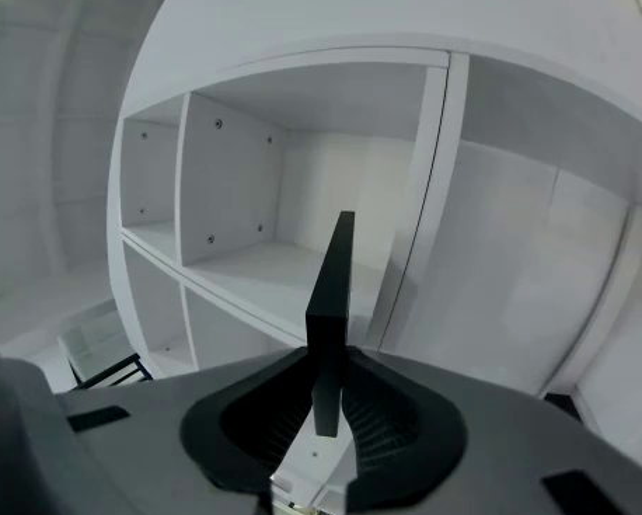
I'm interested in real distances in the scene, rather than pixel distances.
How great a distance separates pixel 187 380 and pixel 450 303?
40.6 centimetres

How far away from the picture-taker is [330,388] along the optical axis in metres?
0.101

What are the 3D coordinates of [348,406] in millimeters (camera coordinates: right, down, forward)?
(14, 77, 96)

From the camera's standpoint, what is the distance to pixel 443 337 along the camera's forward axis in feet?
1.196

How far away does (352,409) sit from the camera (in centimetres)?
9.3

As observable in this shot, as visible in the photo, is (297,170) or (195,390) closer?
(195,390)

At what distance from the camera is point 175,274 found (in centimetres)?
24.2

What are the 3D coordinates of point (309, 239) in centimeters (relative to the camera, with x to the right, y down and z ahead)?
(-2.1, -3.3, 37.6)

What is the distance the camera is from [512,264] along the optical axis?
0.290 meters

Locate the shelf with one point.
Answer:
(247, 275)

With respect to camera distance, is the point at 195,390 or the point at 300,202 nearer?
the point at 195,390

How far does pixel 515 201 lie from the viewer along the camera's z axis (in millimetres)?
270

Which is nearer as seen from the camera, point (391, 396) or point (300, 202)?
point (391, 396)

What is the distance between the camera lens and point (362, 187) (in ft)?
1.048

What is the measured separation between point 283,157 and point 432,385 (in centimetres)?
38.6

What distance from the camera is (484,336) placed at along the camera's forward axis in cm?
33.1

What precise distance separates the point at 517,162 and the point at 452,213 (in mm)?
151
